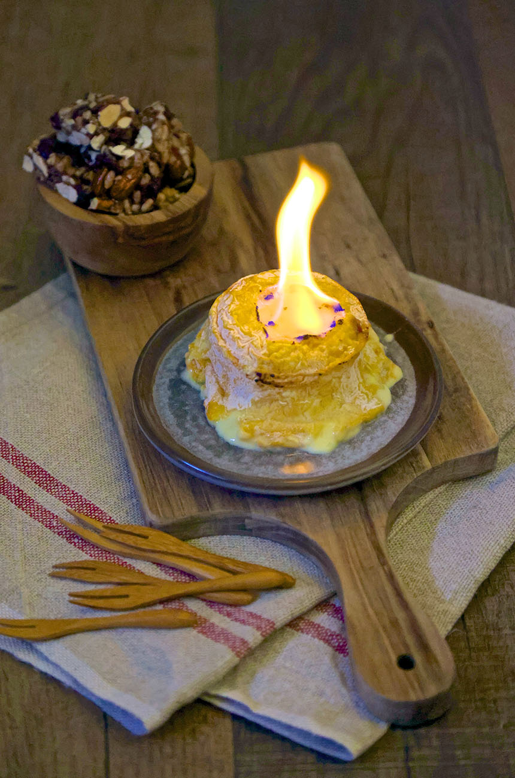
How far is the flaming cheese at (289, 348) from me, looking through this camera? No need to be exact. Close to 0.73 m.
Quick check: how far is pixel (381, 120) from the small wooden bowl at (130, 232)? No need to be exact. It's about 0.38 m.
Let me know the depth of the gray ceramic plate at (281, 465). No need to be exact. 0.74 m from the camera.
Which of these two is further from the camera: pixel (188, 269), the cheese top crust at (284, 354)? Probably pixel (188, 269).
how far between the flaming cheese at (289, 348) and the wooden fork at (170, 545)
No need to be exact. I'd say 0.14 m.
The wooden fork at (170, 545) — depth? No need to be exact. The wooden fork at (170, 545) sits about 0.74 m away.
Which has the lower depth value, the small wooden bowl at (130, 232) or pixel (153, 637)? Pixel (153, 637) is closer to the camera.
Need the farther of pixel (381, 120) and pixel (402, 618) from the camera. Pixel (381, 120).
